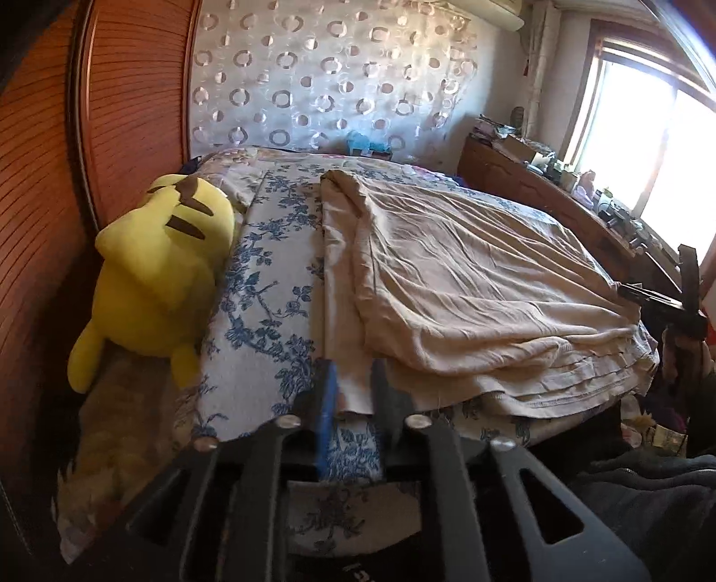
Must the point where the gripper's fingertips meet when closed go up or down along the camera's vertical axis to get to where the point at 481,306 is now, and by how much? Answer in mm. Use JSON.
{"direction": "up", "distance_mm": 26}

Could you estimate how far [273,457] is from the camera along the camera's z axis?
0.06 m

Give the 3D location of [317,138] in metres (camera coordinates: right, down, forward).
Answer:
(-0.289, -1.205, 1.832)

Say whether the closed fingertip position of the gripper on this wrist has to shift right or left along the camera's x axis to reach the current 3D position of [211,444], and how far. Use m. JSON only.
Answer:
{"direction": "left", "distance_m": 0.042}

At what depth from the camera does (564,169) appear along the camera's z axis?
4.522 ft

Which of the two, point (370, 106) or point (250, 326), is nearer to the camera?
point (250, 326)

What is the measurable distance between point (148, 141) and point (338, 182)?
78.9 centimetres

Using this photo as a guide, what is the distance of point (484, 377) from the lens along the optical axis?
16.9 cm

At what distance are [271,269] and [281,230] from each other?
0.07 m

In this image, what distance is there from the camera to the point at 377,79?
156.7 centimetres

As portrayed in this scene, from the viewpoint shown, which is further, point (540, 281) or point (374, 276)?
point (540, 281)

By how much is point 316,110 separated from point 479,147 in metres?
1.33

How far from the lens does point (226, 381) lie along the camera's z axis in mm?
152

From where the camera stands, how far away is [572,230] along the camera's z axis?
116.7cm

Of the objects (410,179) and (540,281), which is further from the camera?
(410,179)

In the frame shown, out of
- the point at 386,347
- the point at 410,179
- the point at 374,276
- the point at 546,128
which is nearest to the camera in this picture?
the point at 386,347

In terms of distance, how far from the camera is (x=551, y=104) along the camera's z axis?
4.455 feet

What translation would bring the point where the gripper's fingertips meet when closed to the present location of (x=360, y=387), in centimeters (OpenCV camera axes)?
(0.3, 2.1, 3.4)

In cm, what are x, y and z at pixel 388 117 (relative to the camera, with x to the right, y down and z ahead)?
(25.3, -139.4, 180.0)

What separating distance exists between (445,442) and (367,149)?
6.916ft

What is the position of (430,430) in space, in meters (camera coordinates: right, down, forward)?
(0.022, 0.038, 0.071)

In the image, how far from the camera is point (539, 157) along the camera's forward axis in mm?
1424

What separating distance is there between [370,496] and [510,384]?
5.07 inches

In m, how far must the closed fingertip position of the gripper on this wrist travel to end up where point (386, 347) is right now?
0.05

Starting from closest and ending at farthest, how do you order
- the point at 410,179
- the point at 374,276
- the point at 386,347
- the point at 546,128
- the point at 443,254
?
the point at 386,347 → the point at 374,276 → the point at 443,254 → the point at 410,179 → the point at 546,128

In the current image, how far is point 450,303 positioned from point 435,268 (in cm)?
5.3

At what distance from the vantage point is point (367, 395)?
161mm
